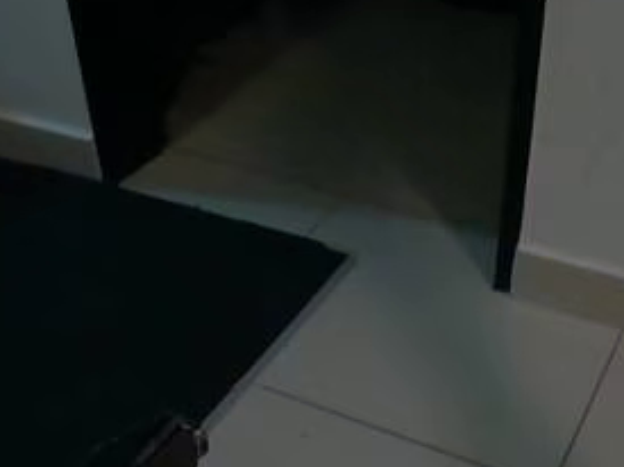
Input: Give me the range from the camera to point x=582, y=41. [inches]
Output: 45.1 in, roughly.
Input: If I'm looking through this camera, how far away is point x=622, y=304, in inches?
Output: Roughly 49.9 in.
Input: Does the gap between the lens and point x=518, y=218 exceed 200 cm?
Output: No.
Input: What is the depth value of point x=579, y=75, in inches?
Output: That's 45.9 in.
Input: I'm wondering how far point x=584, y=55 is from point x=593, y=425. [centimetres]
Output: ~46.7 cm
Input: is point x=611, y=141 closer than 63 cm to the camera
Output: No.
